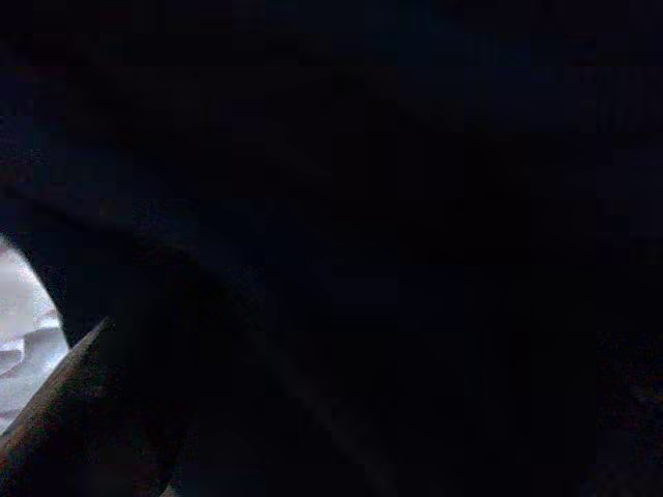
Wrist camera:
From the viewpoint of this shot, is the surface at (145, 226) under 180mm away? Yes or no?
Yes.

From the viewpoint of this shot, is the surface at (111, 416) under 100mm away? Yes or no?
Yes.

From the viewpoint of this shot, is the surface at (643, 372) under 30mm away? Yes or no?
No.

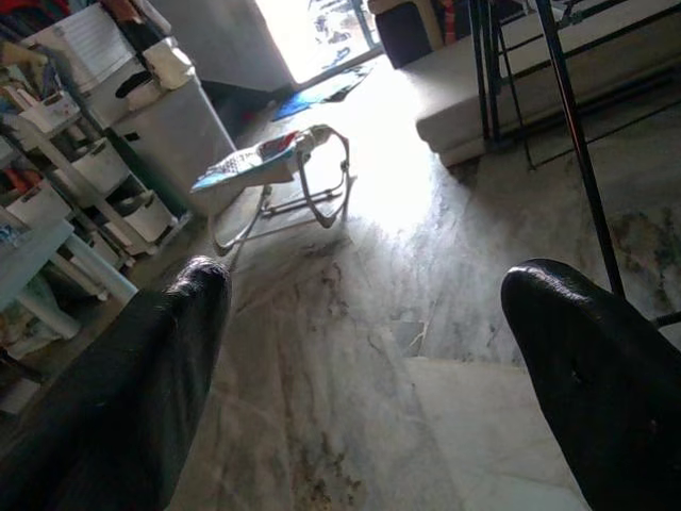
From the viewpoint of this shot, is the surface at (380, 375) under 1900mm away? Yes or no?
Yes.

From the viewpoint of this shot, is the surface at (231, 465) under 2000mm away? Yes or no?
Yes.

From the viewpoint of this shot, is the surface at (348, 167) under 900mm away? Yes or no?
No.

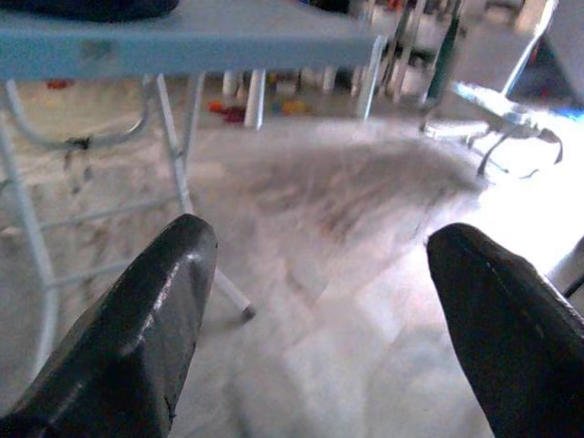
From the viewpoint of this shot, is the surface at (277, 23) under 600mm away? Yes or no?
Yes.

From the viewpoint of this shot, is the surface at (120, 39) under 150mm away? Yes or no?
No.

From the viewpoint of this shot, is the surface at (265, 350) under 1500mm away? Yes or no?
Yes.

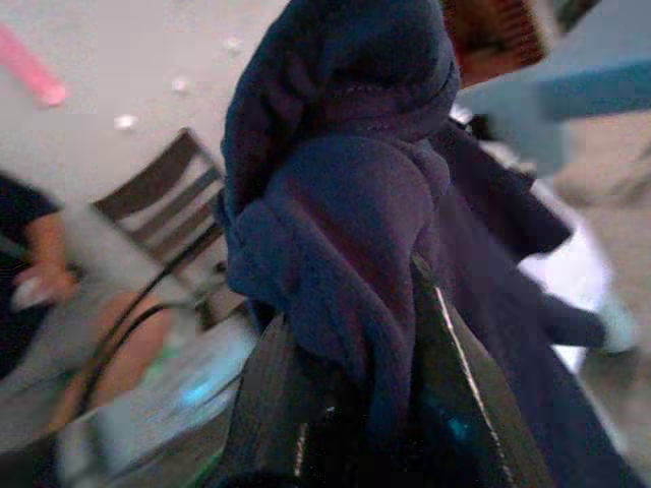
From the viewpoint of this shot, is the surface at (312, 85) under 50mm away? Yes or no?
No.

From the viewpoint of this shot, is the surface at (280, 136) under 34mm away? Yes or no?
No.

From the viewpoint of this shot, is the surface at (401, 19) under 130mm away? Yes or no?
Yes.

